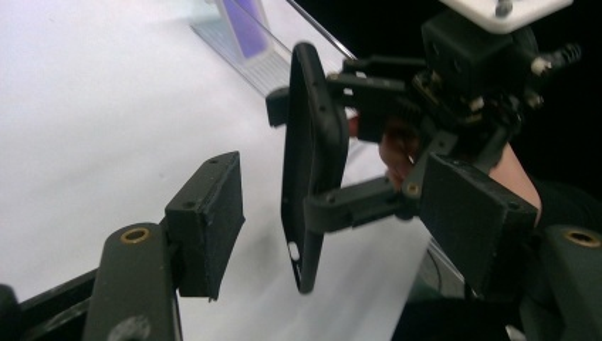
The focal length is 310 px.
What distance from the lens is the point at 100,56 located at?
30.6 cm

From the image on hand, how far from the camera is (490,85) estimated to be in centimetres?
15.3

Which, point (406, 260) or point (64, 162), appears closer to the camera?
point (64, 162)

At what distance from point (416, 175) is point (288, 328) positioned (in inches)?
6.80

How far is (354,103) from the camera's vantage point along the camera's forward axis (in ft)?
0.642

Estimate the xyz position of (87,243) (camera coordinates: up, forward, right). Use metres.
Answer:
(-0.051, 0.214, -0.150)

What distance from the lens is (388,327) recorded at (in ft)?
0.954

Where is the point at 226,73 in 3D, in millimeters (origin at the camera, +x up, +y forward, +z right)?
(119, 377, -91)

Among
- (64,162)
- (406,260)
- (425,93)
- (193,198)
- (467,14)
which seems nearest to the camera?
(193,198)

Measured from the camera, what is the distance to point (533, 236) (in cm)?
7.1

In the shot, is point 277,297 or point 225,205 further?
point 277,297

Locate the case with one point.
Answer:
(313, 164)

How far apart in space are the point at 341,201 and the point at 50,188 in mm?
219

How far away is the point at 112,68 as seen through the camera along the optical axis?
0.998ft

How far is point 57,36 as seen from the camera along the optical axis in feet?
0.969

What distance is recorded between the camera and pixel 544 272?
0.211ft

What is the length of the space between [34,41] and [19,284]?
222 mm

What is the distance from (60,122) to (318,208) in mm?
244
